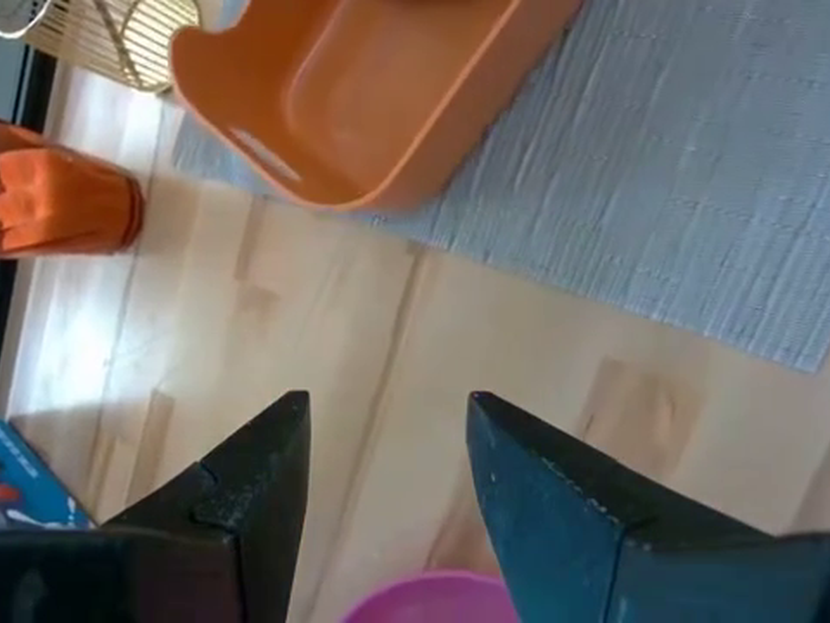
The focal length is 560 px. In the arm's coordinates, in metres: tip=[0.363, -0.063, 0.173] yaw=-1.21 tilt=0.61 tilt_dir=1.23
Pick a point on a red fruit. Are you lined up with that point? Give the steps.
Red fruit: at (6, 494)
Spot straight below the gripper: (537, 366)
Offset right in the picture ≈ -0.376 m
Offset up in the picture ≈ -0.104 m
Picture right, in the arm's axes = (cos(yaw), sin(yaw)) = (cos(-1.21), sin(-1.21)) = (0.353, -0.936)
Picture up, in the arm's axes = (-sin(yaw), cos(yaw)) = (0.936, 0.353)
Move = offset right × picture right + offset up × picture up = -0.376 × (0.353, -0.936) + (-0.104) × (0.936, 0.353) = (-0.230, 0.315) m
Goal = tip + move = (0.363, -0.063) + (-0.230, 0.315) = (0.133, 0.252) m
Distance to move = √((-0.230)² + 0.315²) = 0.390 m
Lined up (within 0.02 m)? 0.390 ≥ 0.02, so no
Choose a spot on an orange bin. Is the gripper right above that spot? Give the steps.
Orange bin: at (16, 198)
Spot straight below the gripper: (537, 366)
Offset right in the picture ≈ -0.271 m
Offset up in the picture ≈ 0.094 m
Picture right, in the arm's axes = (cos(yaw), sin(yaw)) = (cos(-1.21), sin(-1.21)) = (0.353, -0.936)
Picture up, in the arm's axes = (-sin(yaw), cos(yaw)) = (0.936, 0.353)
Move = offset right × picture right + offset up × picture up = -0.271 × (0.353, -0.936) + 0.094 × (0.936, 0.353) = (-0.008, 0.287) m
Goal = tip + move = (0.363, -0.063) + (-0.008, 0.287) = (0.355, 0.224) m
Distance to move = √((-0.008)² + 0.287²) = 0.287 m
Lined up (within 0.02 m)? 0.287 ≥ 0.02, so no
